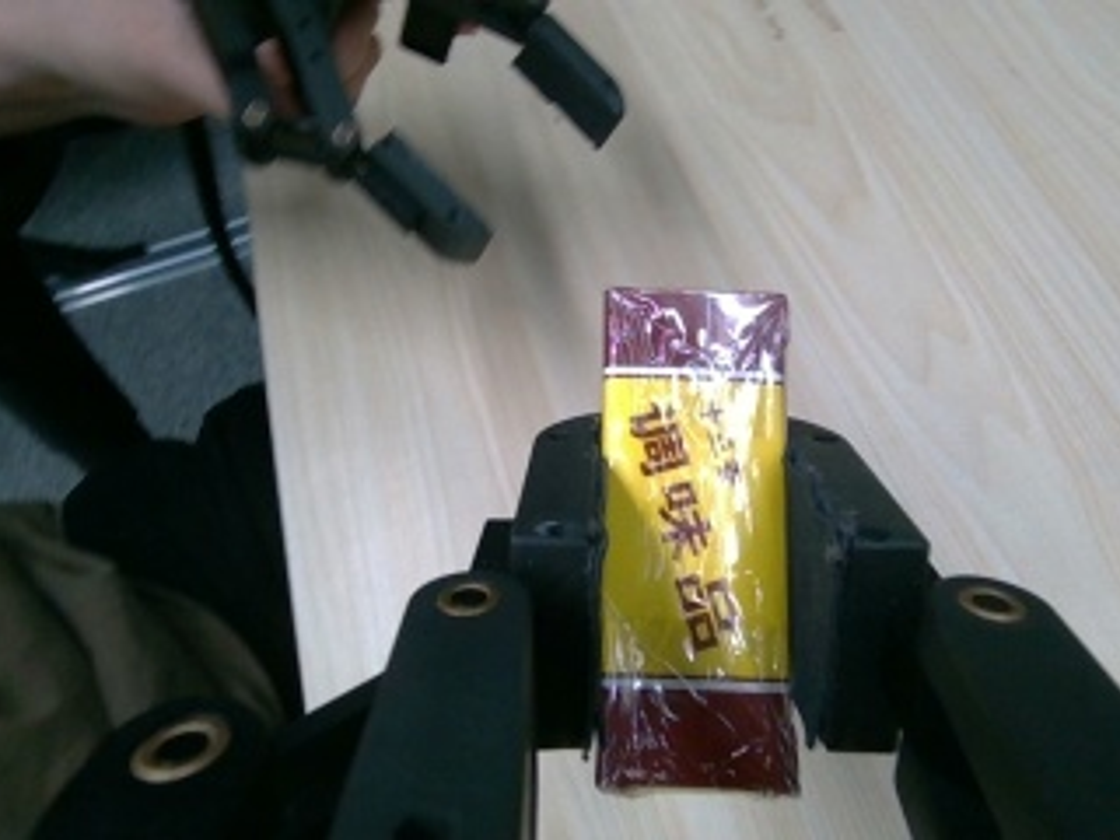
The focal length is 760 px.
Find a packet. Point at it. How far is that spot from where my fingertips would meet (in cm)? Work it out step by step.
Where the fingertips would meet: pixel (668, 464), depth ≈ 11.2 cm
Packet: pixel (694, 621), depth ≈ 8.9 cm
Forward = object depth - fingertip depth = 8.9 - 11.2 = -2.3 cm
Right of the fingertips ≈ 0.1 cm
Down from the fingertips ≈ 1.7 cm
Total distance = √(forward² + right² + down²) = √((-2.3)² + 0.1² + 1.7²) = 2.9 cm
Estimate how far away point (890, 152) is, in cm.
31.9
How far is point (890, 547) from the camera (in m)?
0.072
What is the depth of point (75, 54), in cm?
24.5
